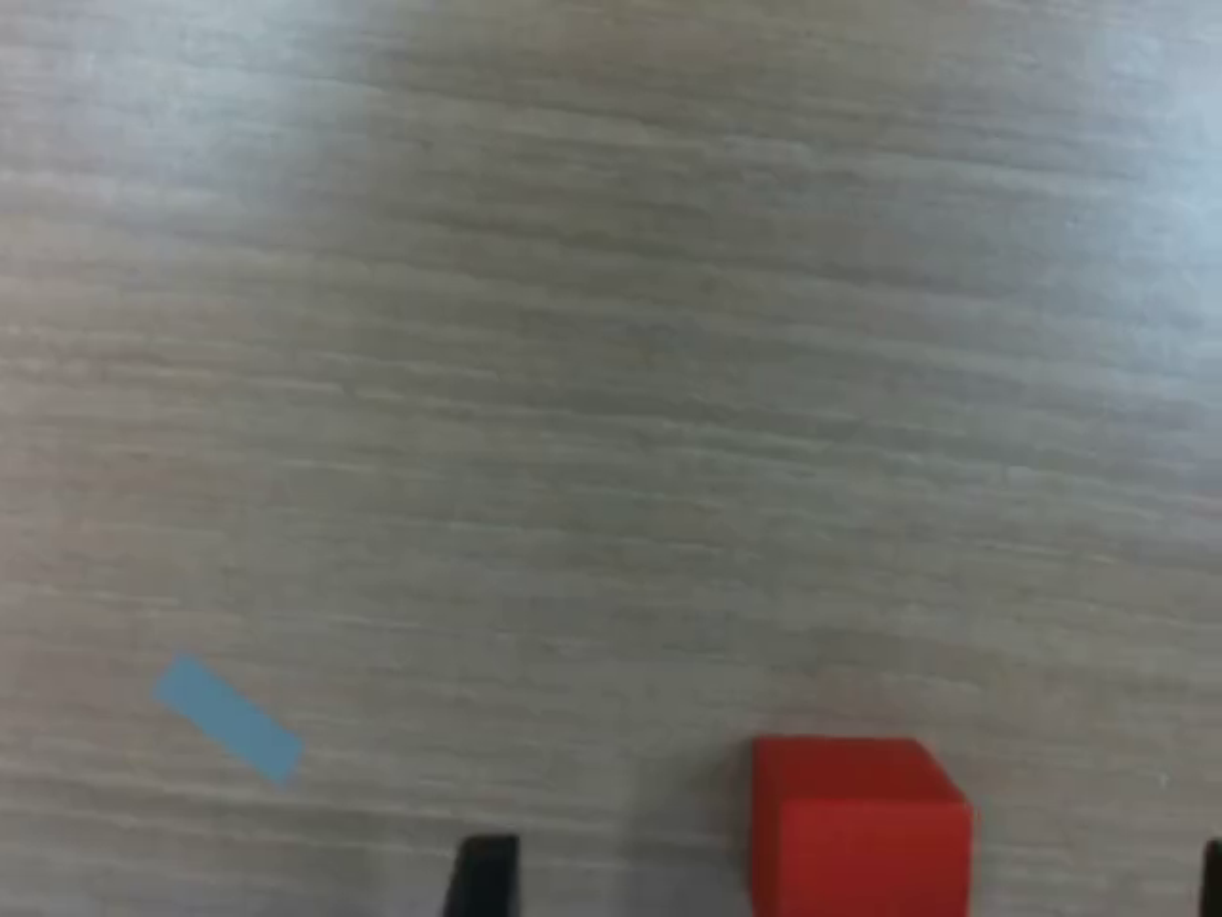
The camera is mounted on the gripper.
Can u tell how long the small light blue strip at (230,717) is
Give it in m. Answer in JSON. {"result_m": 0.024}
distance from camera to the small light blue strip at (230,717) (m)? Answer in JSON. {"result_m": 0.173}
